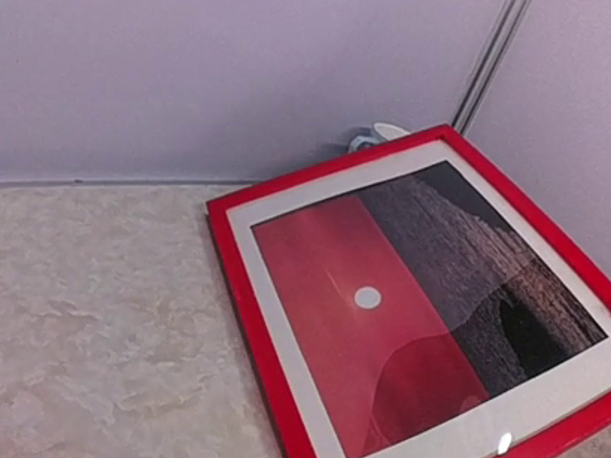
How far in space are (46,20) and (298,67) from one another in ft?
1.130

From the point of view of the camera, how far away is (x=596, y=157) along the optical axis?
2.457 ft

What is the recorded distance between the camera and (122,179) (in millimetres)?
667

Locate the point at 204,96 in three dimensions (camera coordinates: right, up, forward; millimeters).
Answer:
(-129, 171, 655)

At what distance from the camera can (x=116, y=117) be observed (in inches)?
23.90

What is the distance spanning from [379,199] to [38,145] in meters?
0.404

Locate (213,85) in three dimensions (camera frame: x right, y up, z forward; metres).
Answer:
(-0.117, 0.184, 0.652)

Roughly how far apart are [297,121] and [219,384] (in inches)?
17.42

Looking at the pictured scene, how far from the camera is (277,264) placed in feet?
1.717

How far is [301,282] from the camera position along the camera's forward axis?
50.2 cm

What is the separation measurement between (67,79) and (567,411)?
0.596 m

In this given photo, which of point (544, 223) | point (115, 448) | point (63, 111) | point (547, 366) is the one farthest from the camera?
point (63, 111)

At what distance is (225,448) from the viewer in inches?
15.05

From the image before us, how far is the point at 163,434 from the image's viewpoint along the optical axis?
1.221ft

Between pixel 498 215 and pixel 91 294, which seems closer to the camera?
pixel 91 294

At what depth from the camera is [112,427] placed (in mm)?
359

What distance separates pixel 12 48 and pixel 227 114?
0.297 m

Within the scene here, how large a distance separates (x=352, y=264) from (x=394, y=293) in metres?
0.054

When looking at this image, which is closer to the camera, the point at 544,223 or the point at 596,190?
the point at 544,223

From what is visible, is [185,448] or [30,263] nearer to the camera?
[185,448]

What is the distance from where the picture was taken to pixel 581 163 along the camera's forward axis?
772 millimetres

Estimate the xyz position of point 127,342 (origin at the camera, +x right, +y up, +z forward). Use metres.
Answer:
(-0.155, -0.098, 0.434)

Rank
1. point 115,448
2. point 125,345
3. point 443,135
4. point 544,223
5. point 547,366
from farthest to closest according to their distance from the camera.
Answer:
point 443,135 > point 544,223 > point 125,345 > point 547,366 > point 115,448
